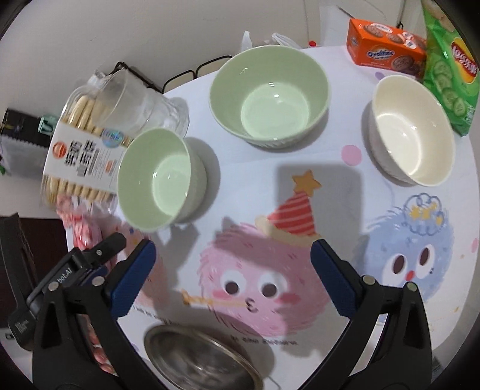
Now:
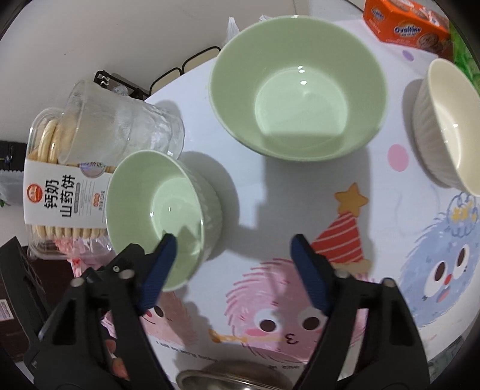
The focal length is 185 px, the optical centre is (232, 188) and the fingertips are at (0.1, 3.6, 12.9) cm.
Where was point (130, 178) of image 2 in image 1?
[143, 149]
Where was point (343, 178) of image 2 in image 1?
[301, 165]
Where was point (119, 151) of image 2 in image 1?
[139, 127]
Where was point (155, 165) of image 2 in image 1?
[164, 141]
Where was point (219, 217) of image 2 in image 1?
[204, 186]
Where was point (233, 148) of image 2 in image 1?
[222, 137]
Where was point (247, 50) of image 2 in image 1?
[240, 67]
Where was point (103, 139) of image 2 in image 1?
[129, 116]
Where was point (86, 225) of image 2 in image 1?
[95, 186]
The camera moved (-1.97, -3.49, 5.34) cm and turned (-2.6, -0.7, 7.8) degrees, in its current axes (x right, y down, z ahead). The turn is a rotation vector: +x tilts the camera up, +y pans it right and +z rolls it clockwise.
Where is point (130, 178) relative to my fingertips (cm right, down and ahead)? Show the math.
In image 1: (143, 149)
Lens distortion: too large to triangulate
Estimated depth ≈ 15.5 cm
Right of the camera ≈ -9.6 cm
Down from the camera ≈ -1.0 cm
Offset = (right, down, depth) − fingertips = (-9.6, -1.0, 15.5) − (0.1, 3.6, 12.9) = (-9.7, -4.6, 2.6) cm
Between the fingers? no
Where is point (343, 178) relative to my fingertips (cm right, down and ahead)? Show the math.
In image 1: (301, 165)
Lens distortion: too large to triangulate
Estimated depth ≈ 13.1 cm
Right of the camera ≈ 9.1 cm
Down from the camera ≈ -0.8 cm
Offset = (right, down, depth) − fingertips = (9.1, -0.8, 13.1) − (0.1, 3.6, 12.9) = (9.0, -4.4, 0.2) cm
Between the fingers? no
